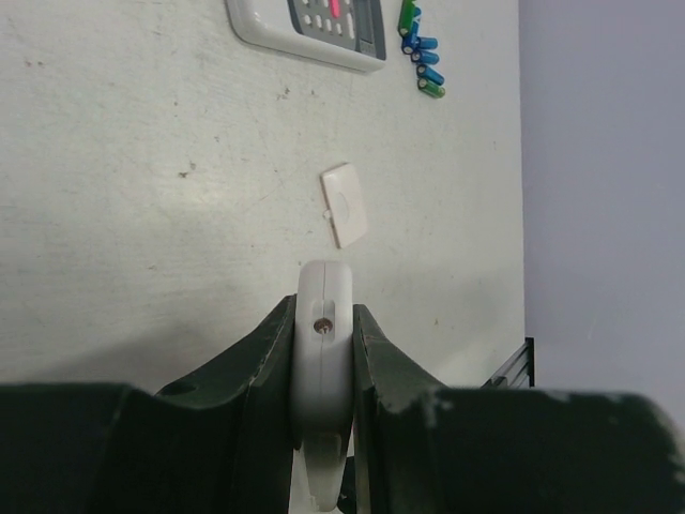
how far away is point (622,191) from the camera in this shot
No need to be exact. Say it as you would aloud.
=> Sixty-eight centimetres.
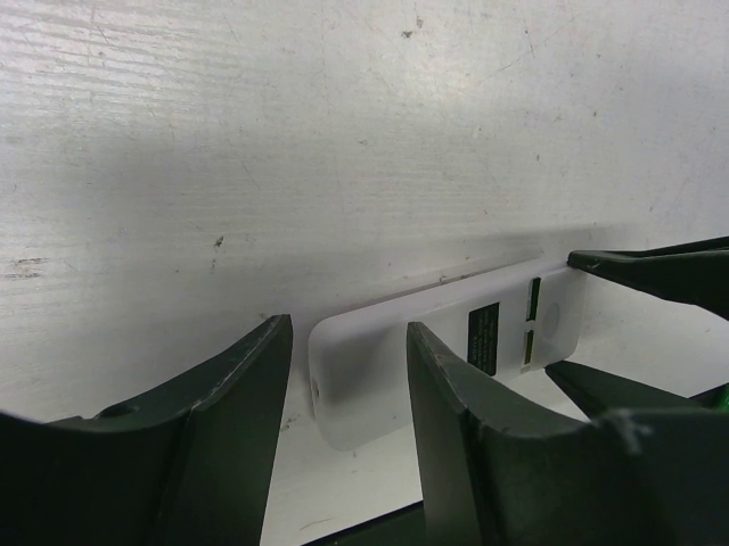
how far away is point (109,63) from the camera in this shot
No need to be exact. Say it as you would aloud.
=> Twelve centimetres.
